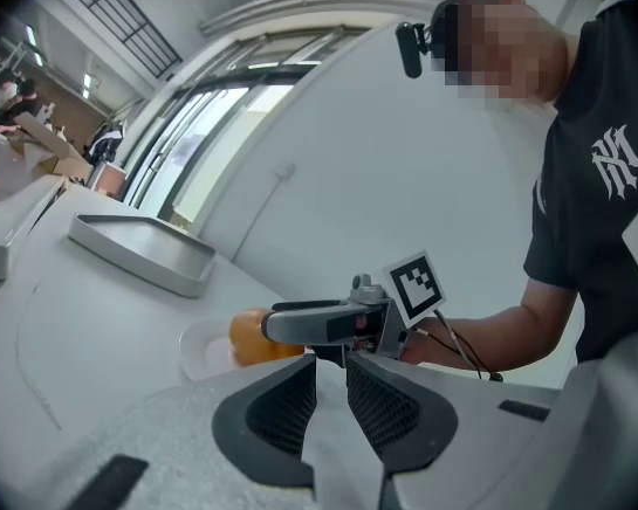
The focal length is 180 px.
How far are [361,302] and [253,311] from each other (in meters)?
0.12

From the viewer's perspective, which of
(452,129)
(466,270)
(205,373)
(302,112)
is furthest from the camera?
(302,112)

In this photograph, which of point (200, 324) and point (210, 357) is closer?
point (210, 357)

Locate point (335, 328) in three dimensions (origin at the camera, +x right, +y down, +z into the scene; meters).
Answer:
(0.015, 0.069, 0.156)

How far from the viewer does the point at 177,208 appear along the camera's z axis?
1.44m

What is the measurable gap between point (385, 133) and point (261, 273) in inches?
35.93

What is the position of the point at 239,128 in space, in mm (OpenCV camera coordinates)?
(-809, -1300, 1516)

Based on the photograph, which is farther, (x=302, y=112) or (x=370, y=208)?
(x=302, y=112)

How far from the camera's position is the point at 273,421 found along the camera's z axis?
6.0cm

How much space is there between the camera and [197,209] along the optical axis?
4.504 ft

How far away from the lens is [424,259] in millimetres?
183

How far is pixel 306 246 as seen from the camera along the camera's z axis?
72.7cm

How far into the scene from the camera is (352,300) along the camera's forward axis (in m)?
0.22

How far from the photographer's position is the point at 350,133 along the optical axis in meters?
0.81

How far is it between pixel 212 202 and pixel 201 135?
4.623 feet

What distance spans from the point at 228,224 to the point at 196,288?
0.67 m

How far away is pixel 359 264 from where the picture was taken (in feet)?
2.19

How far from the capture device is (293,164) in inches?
32.79

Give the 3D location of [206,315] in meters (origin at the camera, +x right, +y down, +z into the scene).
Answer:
(-0.171, 0.089, 0.233)

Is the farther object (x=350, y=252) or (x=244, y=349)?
(x=350, y=252)

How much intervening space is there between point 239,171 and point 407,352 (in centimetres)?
107.4

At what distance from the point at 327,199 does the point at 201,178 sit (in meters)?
1.43

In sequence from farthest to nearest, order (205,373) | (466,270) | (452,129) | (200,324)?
(452,129) > (466,270) > (200,324) > (205,373)
